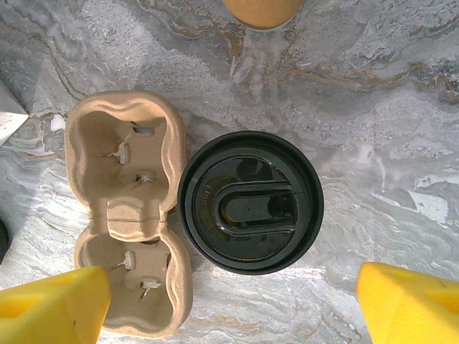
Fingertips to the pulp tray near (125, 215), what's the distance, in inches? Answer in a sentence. The pulp tray near (125, 215) sits 7 in from the gripper's fingertips.
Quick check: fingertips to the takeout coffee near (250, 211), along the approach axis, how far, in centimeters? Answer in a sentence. Along the gripper's pointing direction, the takeout coffee near (250, 211) lies ahead of the fingertips by 6 cm.
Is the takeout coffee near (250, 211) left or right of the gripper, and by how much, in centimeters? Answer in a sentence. I need to move sideways to line up with the takeout coffee near (250, 211), and the move is 1 cm right.
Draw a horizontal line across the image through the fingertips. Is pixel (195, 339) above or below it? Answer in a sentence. Pixel (195, 339) appears below the fingertips in the image.
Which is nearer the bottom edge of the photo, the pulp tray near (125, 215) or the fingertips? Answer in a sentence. The fingertips are closer to the bottom edge than the pulp tray near (125, 215).
